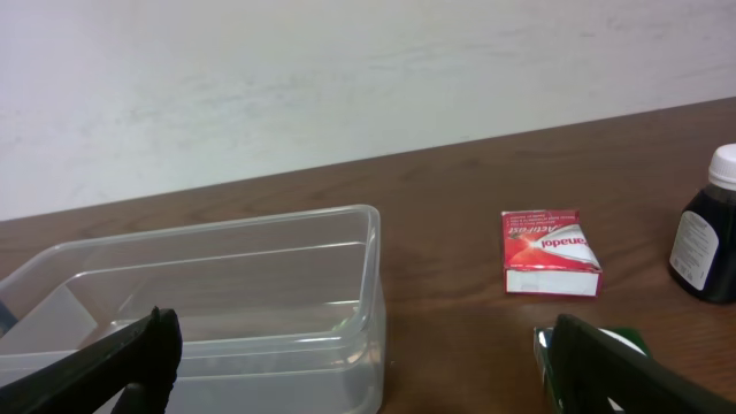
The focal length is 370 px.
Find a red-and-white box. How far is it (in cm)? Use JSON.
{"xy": [550, 262], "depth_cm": 29.5}
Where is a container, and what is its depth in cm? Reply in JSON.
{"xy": [267, 281], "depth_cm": 33.4}
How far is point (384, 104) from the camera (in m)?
0.580
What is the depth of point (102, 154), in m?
0.629
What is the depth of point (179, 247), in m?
0.317
